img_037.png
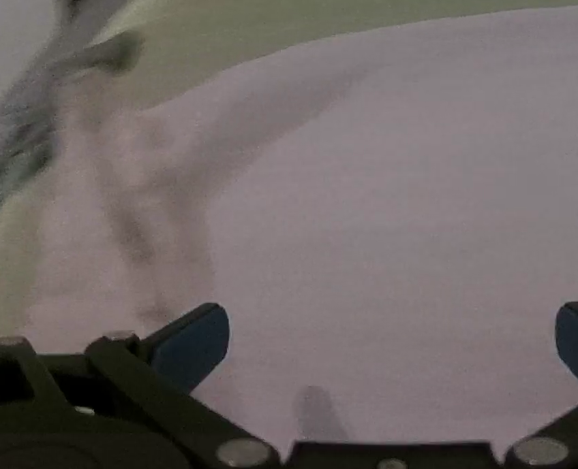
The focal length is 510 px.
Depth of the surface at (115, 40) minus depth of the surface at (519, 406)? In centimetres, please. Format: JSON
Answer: {"estimate_cm": 33.7}
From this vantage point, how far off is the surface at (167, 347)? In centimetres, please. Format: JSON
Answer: {"estimate_cm": 10.6}
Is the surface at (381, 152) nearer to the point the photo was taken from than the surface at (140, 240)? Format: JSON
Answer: {"estimate": true}
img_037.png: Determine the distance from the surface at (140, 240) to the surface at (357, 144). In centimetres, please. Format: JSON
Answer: {"estimate_cm": 13.8}
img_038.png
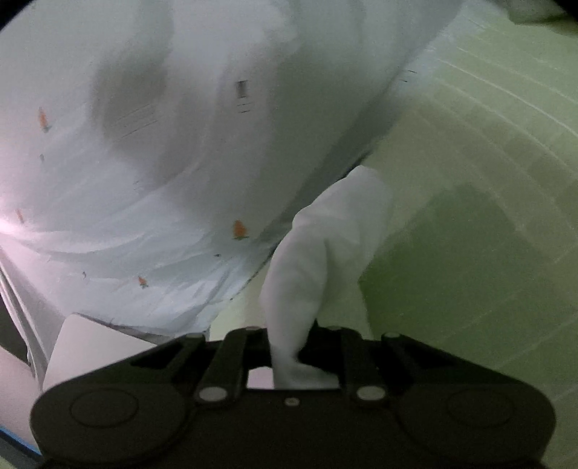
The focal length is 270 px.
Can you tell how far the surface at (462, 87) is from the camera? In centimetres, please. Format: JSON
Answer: {"estimate_cm": 25.2}
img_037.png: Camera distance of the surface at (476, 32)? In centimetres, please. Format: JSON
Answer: {"estimate_cm": 25.5}
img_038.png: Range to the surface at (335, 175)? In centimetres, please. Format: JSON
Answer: {"estimate_cm": 45.0}
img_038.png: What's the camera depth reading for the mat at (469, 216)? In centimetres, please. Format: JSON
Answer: {"estimate_cm": 20.4}
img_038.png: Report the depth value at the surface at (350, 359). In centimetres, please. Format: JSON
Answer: {"estimate_cm": 7.2}
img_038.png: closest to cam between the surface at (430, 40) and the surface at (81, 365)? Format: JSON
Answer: {"estimate": "surface at (430, 40)"}
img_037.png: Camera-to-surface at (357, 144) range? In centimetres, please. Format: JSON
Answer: {"estimate_cm": 24.8}
